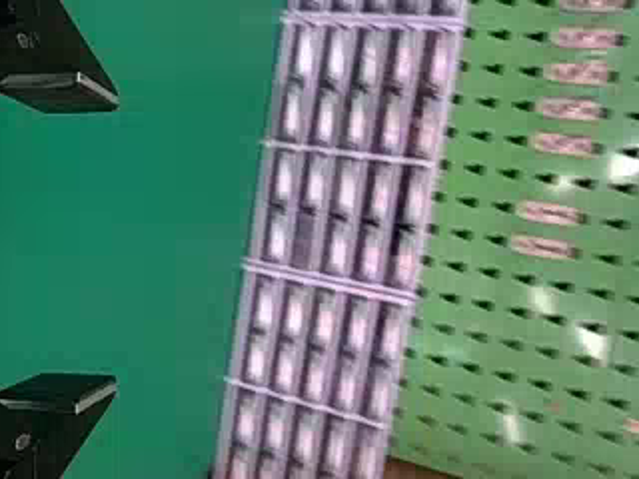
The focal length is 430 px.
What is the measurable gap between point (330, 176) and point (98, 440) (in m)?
0.379

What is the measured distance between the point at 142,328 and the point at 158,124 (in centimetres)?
18.5

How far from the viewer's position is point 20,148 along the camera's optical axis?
253mm

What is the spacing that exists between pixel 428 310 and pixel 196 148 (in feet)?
1.429

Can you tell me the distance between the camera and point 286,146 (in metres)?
0.572

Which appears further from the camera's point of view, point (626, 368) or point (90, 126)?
point (626, 368)

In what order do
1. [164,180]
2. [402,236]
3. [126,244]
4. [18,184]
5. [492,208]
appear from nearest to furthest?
1. [18,184]
2. [126,244]
3. [164,180]
4. [402,236]
5. [492,208]

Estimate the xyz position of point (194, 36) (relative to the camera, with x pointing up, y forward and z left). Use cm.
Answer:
(18.7, 39.5, 11.5)

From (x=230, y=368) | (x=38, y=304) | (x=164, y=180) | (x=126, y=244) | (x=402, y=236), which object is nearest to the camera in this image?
(x=38, y=304)

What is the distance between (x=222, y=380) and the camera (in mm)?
586

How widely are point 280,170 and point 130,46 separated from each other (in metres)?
0.275

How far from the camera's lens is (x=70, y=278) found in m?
0.305

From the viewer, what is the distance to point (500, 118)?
2.116ft

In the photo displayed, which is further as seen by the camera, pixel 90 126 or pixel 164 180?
pixel 164 180

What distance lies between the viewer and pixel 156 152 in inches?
14.71

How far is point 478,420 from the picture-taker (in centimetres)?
66.3

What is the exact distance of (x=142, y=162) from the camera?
1.178ft

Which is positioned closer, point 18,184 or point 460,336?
point 18,184

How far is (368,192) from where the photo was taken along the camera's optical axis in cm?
54.8

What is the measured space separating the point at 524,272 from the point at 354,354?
0.292 m

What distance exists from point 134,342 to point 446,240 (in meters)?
0.470

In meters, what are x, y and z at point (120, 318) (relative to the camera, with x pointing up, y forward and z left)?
(-0.067, 0.364, 0.170)

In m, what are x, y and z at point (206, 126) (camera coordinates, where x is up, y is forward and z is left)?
(0.116, 0.443, 0.116)
